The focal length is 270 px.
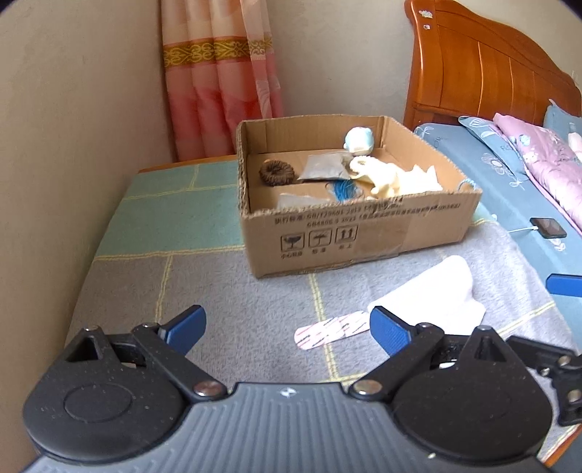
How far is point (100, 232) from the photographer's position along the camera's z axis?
32.0 cm

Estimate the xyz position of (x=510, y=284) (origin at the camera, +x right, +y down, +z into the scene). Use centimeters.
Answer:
(26.5, 4.7, 24.0)

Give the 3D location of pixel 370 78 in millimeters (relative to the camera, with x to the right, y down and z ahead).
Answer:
(371, -750, 1017)

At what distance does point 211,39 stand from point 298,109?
60.3cm

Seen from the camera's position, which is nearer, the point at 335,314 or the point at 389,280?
the point at 335,314

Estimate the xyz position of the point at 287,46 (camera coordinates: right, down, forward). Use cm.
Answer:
(0.0, -80.6, 88.5)

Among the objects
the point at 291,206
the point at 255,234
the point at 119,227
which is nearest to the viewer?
the point at 255,234

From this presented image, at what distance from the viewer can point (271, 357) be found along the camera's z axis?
0.670ft

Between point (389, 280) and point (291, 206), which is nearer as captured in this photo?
point (389, 280)

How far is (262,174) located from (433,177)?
0.750ft

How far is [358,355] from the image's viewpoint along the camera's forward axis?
203 millimetres

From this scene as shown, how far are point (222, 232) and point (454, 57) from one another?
1.228m

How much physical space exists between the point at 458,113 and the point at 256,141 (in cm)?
107.6

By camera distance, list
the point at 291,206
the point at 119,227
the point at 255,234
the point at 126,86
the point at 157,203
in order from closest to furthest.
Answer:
the point at 255,234 → the point at 291,206 → the point at 119,227 → the point at 157,203 → the point at 126,86

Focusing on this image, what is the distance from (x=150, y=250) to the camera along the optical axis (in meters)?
0.290

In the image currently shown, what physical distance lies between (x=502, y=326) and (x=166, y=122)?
82.3 cm

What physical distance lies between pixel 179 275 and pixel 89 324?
115 mm

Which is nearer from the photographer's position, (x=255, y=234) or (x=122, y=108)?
(x=255, y=234)

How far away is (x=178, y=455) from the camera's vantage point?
0.037 m

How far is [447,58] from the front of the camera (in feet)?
2.620

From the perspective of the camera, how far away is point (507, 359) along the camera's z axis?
62 mm

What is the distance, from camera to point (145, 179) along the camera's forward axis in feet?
1.335

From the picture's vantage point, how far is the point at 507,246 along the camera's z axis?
27.8 cm
